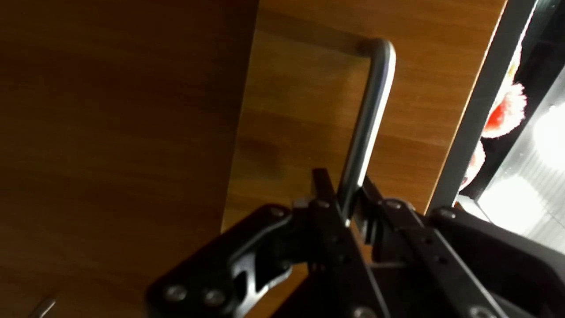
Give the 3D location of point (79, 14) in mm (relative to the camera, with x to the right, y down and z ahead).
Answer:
(-129, -91, 205)

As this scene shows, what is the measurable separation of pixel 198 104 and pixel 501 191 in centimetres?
700.8

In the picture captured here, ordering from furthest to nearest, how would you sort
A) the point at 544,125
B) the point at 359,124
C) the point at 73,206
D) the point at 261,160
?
the point at 544,125 → the point at 73,206 → the point at 261,160 → the point at 359,124

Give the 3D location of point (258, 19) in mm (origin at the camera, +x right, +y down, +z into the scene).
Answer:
(-11, -64, 148)

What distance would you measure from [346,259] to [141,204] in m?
0.209

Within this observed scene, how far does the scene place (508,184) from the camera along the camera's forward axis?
19.052 feet

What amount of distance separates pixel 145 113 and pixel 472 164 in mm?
282

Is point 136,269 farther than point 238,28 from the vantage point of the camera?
Yes

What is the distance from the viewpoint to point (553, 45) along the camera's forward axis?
491.6 cm

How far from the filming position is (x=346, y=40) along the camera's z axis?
0.151 m

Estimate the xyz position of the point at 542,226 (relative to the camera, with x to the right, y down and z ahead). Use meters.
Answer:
(4.092, 1.061, 5.117)

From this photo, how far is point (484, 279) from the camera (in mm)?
105

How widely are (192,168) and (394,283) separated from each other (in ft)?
0.614

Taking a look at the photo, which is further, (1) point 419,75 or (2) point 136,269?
(2) point 136,269

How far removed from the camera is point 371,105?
0.452ft

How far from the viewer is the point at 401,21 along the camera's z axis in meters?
0.148

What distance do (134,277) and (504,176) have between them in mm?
6995

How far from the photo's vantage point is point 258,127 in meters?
0.165

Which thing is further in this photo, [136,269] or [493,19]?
[136,269]

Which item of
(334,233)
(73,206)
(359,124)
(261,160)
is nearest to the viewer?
(334,233)

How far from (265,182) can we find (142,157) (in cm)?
11.5

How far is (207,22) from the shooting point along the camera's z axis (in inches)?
8.24

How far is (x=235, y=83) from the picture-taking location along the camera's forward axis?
224 millimetres
